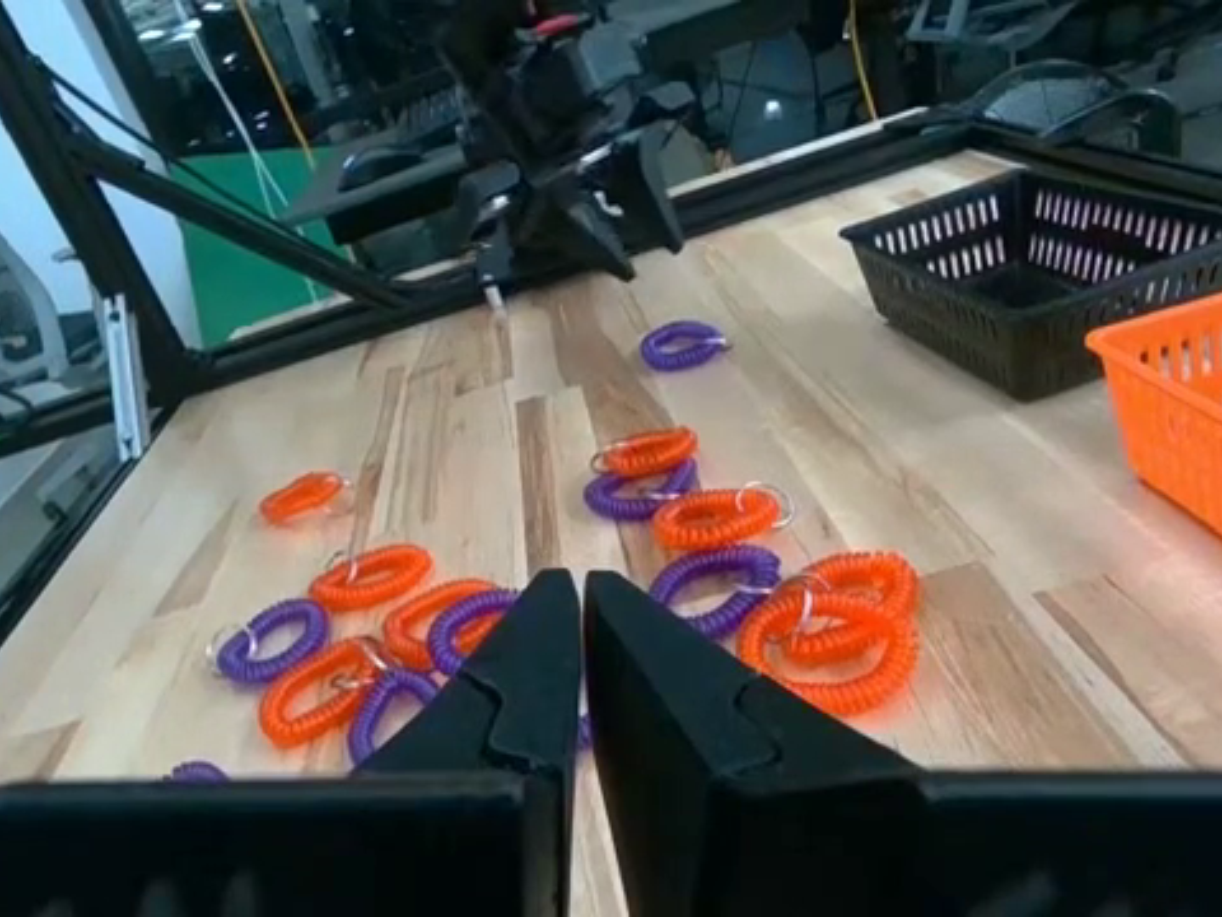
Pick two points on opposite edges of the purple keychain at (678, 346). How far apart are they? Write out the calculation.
Real size ~ 5.0 cm
Opposite edges: (644, 360), (715, 332)
Size in the image = sqrt((715 - 644)**2 + (360 - 332)**2) = 76 px
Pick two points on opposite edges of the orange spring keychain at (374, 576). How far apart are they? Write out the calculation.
Real size ~ 6.1 cm
Opposite edges: (312, 598), (430, 558)
Size in the image = sqrt((430 - 312)**2 + (598 - 558)**2) = 125 px
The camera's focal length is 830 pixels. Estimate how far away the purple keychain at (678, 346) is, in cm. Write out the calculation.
Distance from the camera = focal length * real size / size in the image = 830 * 5.0 / 76 = 54.6 cm
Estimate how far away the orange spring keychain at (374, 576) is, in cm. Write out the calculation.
Distance from the camera = focal length * real size / size in the image = 830 * 6.1 / 125 = 40.5 cm
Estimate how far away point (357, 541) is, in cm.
44.7
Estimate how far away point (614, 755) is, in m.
0.085
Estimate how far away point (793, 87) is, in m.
2.707
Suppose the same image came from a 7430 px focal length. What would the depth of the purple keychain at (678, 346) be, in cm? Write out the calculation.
Distance from the camera = focal length * real size / size in the image = 7430 * 5.0 / 76 = 488.8 cm
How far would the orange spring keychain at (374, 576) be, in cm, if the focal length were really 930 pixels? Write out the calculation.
Distance from the camera = focal length * real size / size in the image = 930 * 6.1 / 125 = 45.4 cm
